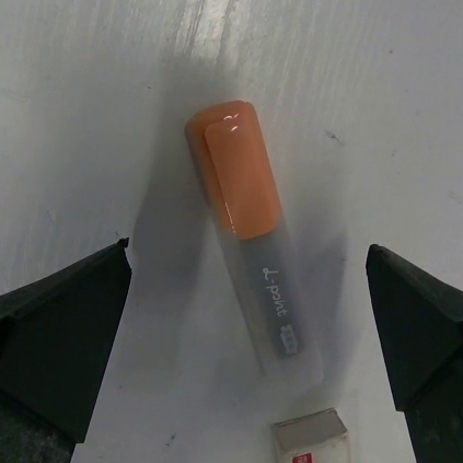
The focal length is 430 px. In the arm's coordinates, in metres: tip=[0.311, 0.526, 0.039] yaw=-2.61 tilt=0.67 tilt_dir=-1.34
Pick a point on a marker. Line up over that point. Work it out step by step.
Marker: at (252, 241)
Going straight down, the gripper lands at: (245, 252)
Offset right in the image ~ 0.002 m
Offset up in the image ~ 0.003 m
Image right, in the arm's axes = (cos(yaw), sin(yaw)) = (cos(-2.61), sin(-2.61)) = (-0.862, -0.507)
Image up, in the arm's axes = (-sin(yaw), cos(yaw)) = (0.507, -0.862)
Move = offset right * image right + offset up * image up = 0.002 * (-0.862, -0.507) + 0.003 * (0.507, -0.862) = (0.000, -0.004) m
Target = tip + move = (0.311, 0.526) + (0.000, -0.004) = (0.311, 0.522) m
Distance to move = sqrt(0.000**2 + (-0.004)**2) = 0.004 m
Already lined up (within 0.02 m)? 0.004 < 0.02, so yes
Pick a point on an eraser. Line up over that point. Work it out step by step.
Eraser: at (311, 436)
Going straight down, the gripper lands at: (245, 252)
Offset right in the image ~ 0.029 m
Offset up in the image ~ -0.087 m
Image right, in the arm's axes = (cos(yaw), sin(yaw)) = (cos(-2.61), sin(-2.61)) = (-0.862, -0.507)
Image up, in the arm's axes = (-sin(yaw), cos(yaw)) = (0.507, -0.862)
Move = offset right * image right + offset up * image up = 0.029 * (-0.862, -0.507) + (-0.087) * (0.507, -0.862) = (-0.069, 0.060) m
Target = tip + move = (0.311, 0.526) + (-0.069, 0.060) = (0.242, 0.586) m
Distance to move = sqrt((-0.069)**2 + 0.060**2) = 0.091 m
Already lined up (within 0.02 m)? 0.091 >= 0.02, so no
